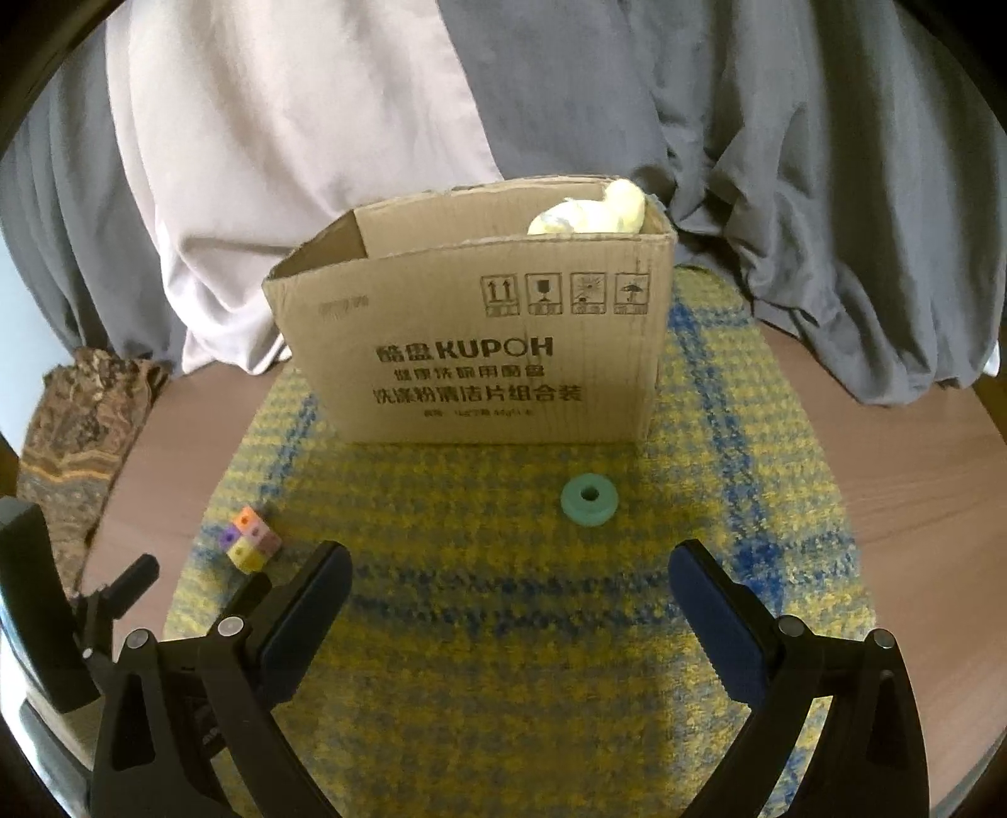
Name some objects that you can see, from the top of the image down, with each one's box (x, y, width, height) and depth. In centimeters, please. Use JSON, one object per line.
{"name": "cardboard box", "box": [264, 177, 412, 266], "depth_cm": 19.5}
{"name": "yellow plush toy", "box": [527, 179, 119, 56], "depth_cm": 18.6}
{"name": "yellow blue plaid cloth", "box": [166, 268, 707, 550], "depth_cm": 18.7}
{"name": "teal ring", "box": [561, 473, 58, 54], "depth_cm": 23.3}
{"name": "colorful cube toy", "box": [218, 506, 63, 68], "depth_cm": 22.3}

